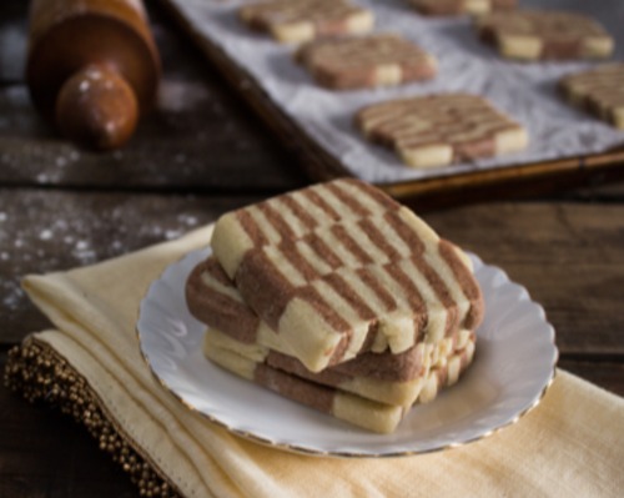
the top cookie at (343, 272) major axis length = 96 mm
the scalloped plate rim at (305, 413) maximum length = 138 mm
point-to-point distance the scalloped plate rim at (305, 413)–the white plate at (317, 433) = 14 mm
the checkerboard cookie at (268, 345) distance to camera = 611 mm
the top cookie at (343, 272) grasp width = 66 mm
